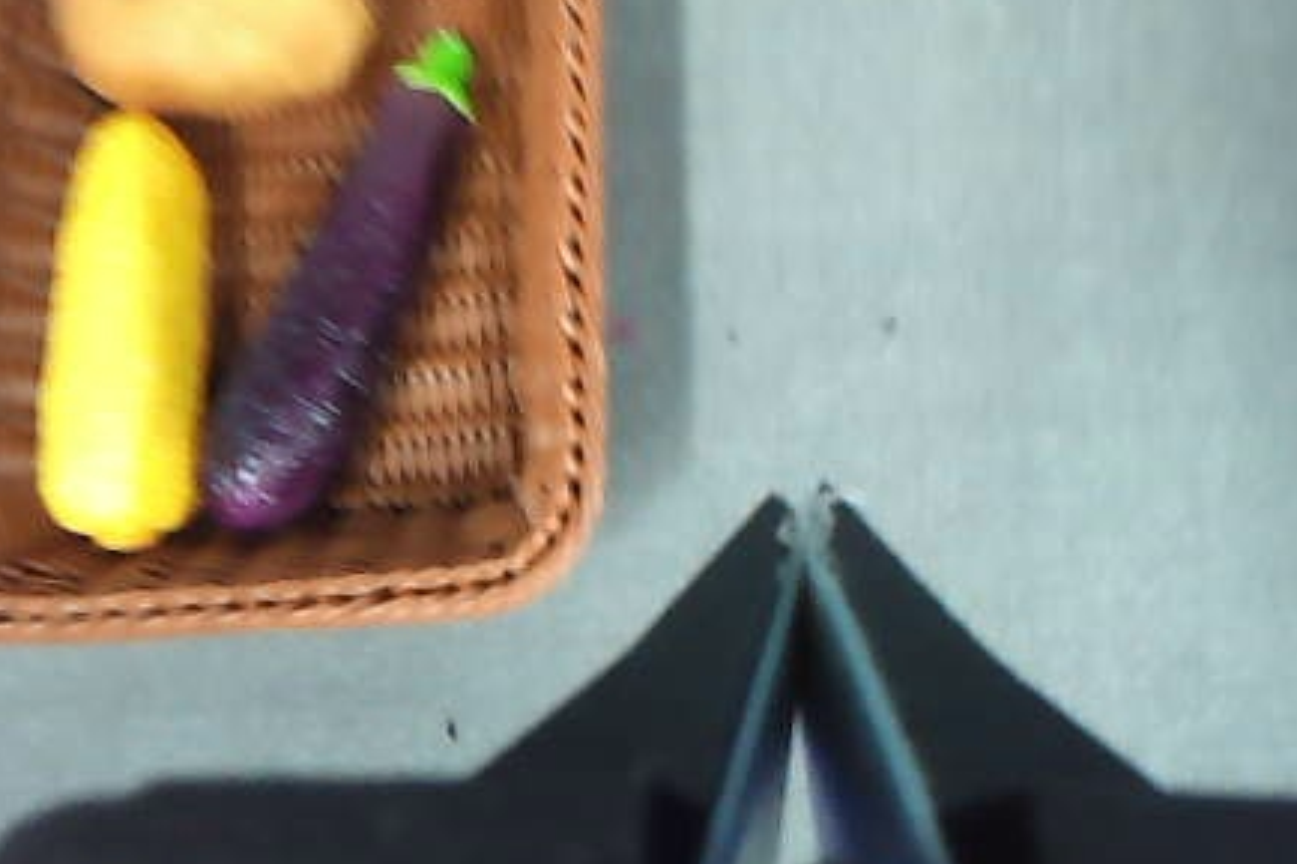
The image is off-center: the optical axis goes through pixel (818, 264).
Give me the signed offset of the purple eggplant from the camera along each of the axes x right, y up, z backward, in cm.
=> (-14.5, -1.4, -40.8)
